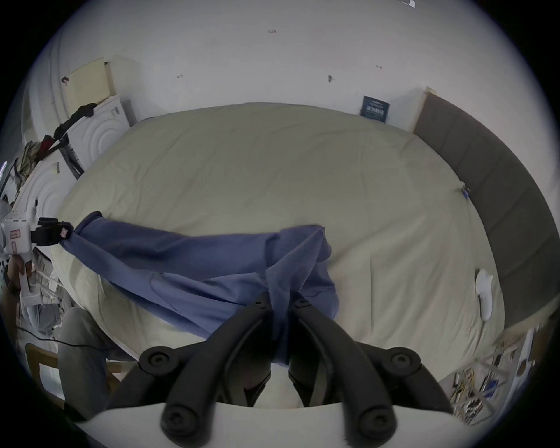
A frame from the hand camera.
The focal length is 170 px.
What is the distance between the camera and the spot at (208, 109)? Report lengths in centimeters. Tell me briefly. Relative to the camera, the spot at (208, 109) sits at a depth of 75.8 centimeters.
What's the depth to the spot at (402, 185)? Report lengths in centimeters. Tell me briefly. The spot at (402, 185) sits 36.2 centimeters from the camera.
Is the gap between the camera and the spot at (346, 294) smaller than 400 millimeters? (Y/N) Y
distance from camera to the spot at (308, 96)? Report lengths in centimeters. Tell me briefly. The camera is separated from the spot at (308, 96) by 78.2 centimeters.
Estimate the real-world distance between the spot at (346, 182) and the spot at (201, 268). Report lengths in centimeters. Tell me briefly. Measured in 3D, the distance from the spot at (346, 182) to the spot at (201, 268) is 35.4 centimeters.
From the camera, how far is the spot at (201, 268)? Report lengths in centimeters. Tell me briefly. The camera sees the spot at (201, 268) at a depth of 25.4 centimeters.
